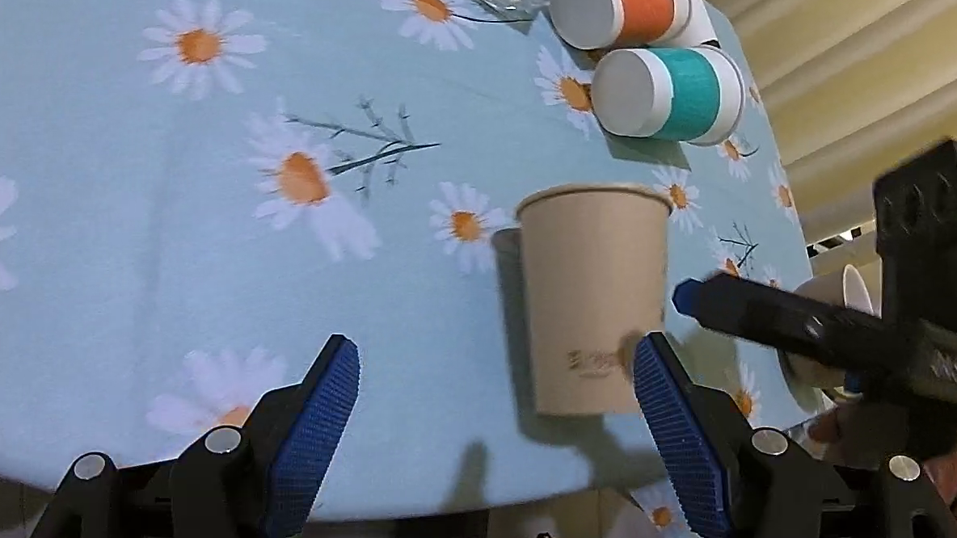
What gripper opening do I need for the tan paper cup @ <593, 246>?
0.055 m

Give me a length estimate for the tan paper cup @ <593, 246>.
0.087 m

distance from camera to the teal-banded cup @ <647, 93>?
0.275 m

